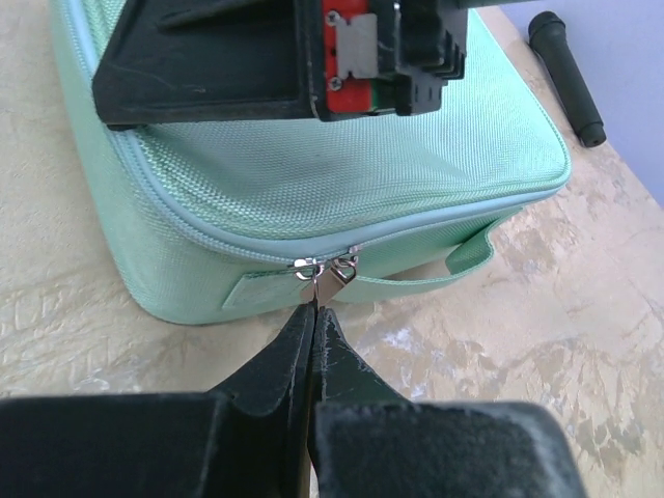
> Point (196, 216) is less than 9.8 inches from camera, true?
Yep.
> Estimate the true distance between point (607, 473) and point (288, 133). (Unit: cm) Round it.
31 centimetres.
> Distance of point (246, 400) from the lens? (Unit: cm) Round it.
7 centimetres.
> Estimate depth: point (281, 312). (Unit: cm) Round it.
21 centimetres.
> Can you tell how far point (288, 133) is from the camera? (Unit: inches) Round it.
6 inches.
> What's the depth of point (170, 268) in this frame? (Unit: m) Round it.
0.14 metres.
